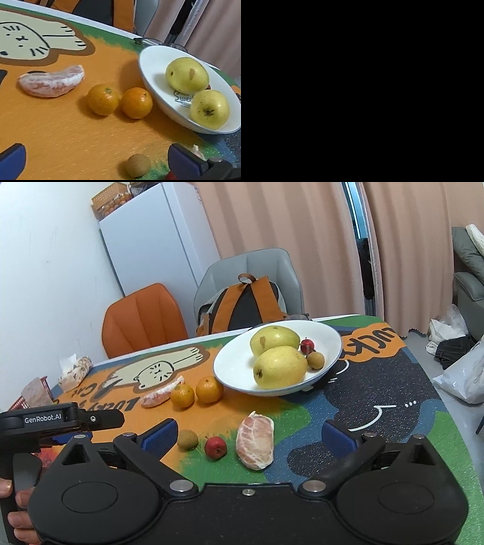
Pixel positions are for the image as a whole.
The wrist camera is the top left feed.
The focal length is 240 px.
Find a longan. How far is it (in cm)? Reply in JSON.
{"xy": [137, 165], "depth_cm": 23.7}
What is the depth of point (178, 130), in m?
0.33
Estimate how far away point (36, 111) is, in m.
0.27
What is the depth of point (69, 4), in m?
0.67
